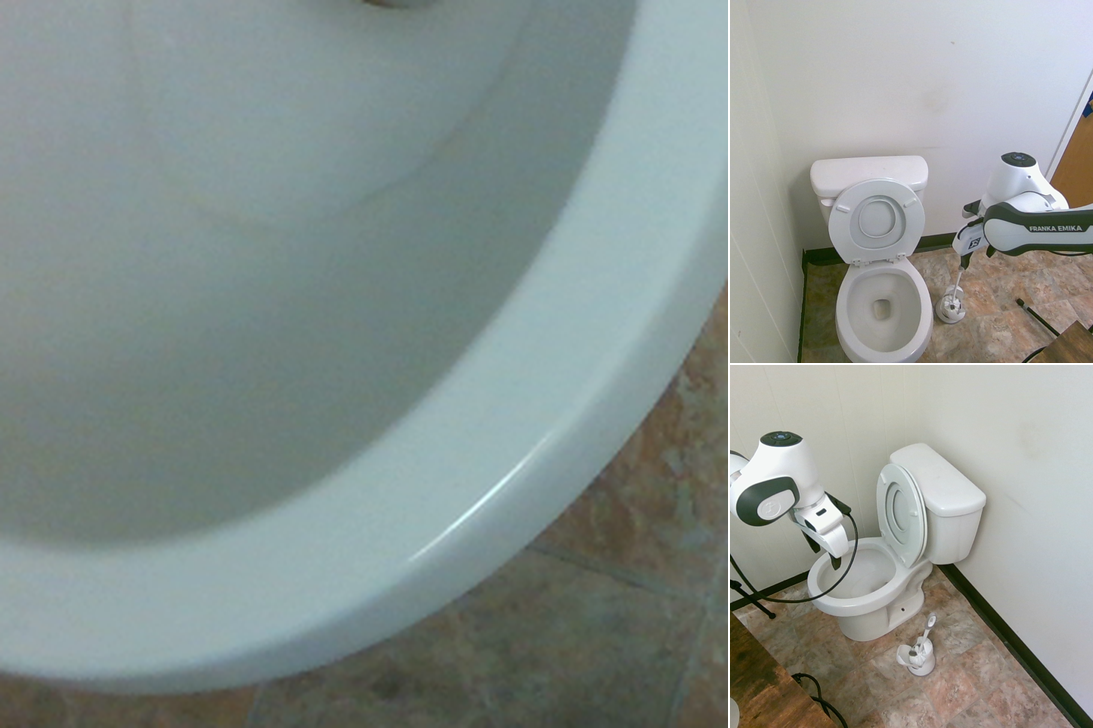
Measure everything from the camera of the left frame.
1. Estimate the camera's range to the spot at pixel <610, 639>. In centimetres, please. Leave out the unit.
86.5
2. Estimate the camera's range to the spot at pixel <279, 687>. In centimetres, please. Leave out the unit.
89.2
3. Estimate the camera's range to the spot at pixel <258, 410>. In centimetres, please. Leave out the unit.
61.1
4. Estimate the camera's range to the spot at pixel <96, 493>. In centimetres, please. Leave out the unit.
58.6
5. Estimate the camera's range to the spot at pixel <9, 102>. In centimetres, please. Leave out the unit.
68.9
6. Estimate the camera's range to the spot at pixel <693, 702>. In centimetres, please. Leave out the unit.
85.7
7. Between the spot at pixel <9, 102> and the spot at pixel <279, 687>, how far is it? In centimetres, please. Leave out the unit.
33.6
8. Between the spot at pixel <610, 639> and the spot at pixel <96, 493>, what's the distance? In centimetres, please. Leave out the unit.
35.7
